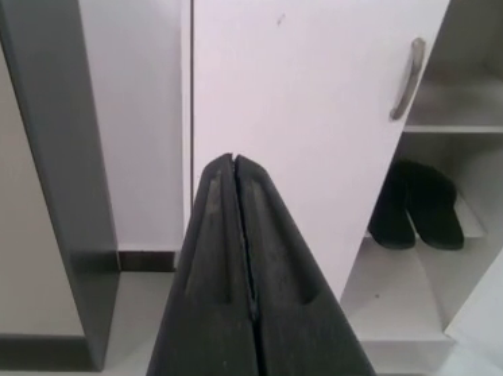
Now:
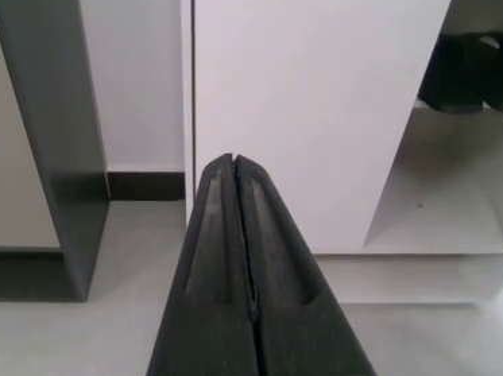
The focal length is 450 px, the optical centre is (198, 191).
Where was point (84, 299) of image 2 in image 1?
[101, 368]
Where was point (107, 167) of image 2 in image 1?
[118, 247]
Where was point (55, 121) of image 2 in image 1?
[83, 245]
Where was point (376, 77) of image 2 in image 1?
[329, 236]
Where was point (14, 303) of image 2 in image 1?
[43, 371]
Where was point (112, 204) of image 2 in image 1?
[122, 274]
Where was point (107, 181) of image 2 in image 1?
[118, 258]
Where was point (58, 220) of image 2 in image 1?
[84, 318]
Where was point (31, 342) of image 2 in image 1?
out of view
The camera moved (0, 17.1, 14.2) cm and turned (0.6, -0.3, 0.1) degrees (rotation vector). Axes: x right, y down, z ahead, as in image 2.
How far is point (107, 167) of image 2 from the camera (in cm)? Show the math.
Match in image 1: (118, 247)
Lens distortion: small
Without the rotation = (118, 247) rotated by (-0.6, 0.3, -0.1) degrees = (120, 252)
Parallax in y = 252 - 167 = 85 px
Pixels from centre = 252 - 191 = 61 px
Depth = (focal length * move down - pixels from centre * move ahead) / parallax = (450 * 17.1 - 61 * 14.2) / 85 = (7695 - 866.2) / 85 = 6828.8 / 85 = 80.3 cm
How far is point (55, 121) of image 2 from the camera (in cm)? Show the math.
Match in image 1: (83, 245)
Lens distortion: small
Without the rotation = (83, 245) rotated by (-0.6, 0.3, -0.1) degrees = (85, 250)
Parallax in y = 250 - 121 = 129 px
Pixels from centre = 250 - 191 = 59 px
Depth = (focal length * move down - pixels from centre * move ahead) / parallax = (450 * 17.1 - 59 * 14.2) / 129 = (7695 - 837.8) / 129 = 6857.2 / 129 = 53.2 cm
